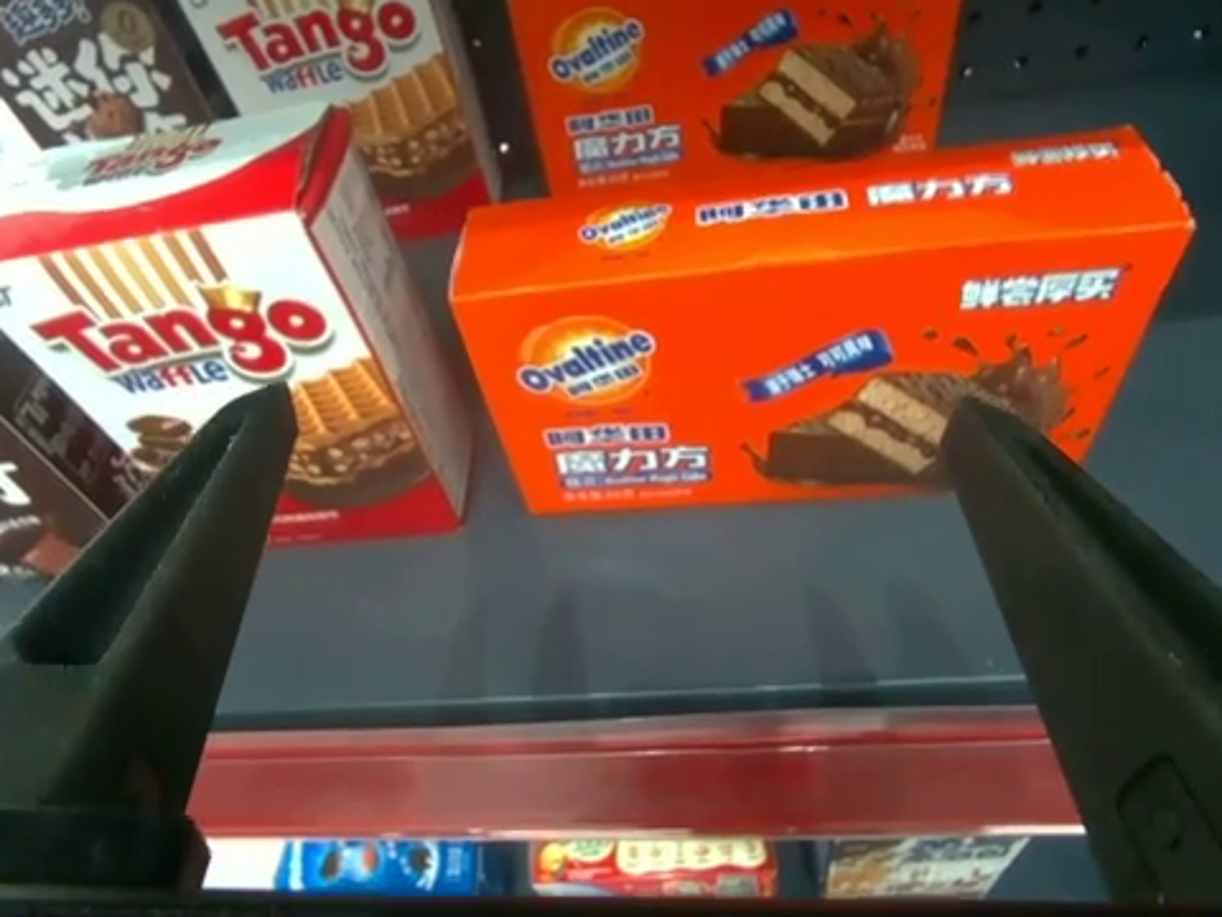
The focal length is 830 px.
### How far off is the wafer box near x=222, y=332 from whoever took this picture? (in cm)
21 centimeters

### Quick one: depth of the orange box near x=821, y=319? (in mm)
208 millimeters

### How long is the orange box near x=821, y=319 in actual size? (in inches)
7 inches

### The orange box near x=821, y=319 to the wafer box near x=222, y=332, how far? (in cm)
15 centimeters

